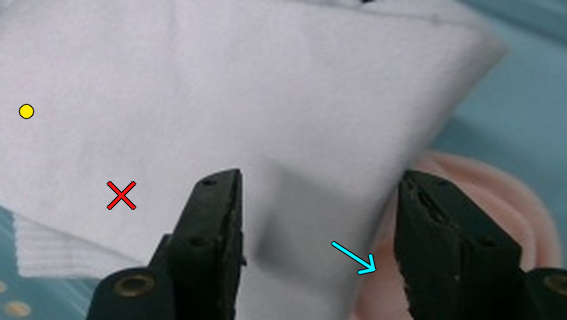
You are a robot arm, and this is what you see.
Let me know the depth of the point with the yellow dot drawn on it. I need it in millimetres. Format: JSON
{"value_mm": 136}
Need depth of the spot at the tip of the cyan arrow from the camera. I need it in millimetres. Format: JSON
{"value_mm": 128}
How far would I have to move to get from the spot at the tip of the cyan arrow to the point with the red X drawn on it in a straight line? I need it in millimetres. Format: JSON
{"value_mm": 74}
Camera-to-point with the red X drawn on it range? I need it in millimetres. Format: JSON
{"value_mm": 135}
